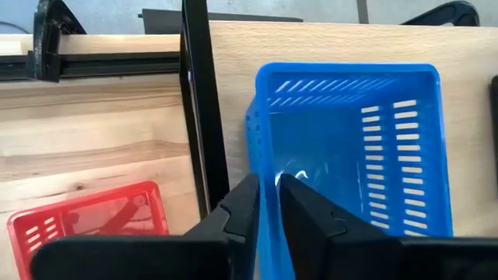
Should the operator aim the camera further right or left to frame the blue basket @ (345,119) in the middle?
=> right
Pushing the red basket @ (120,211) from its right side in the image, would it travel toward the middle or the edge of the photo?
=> the edge
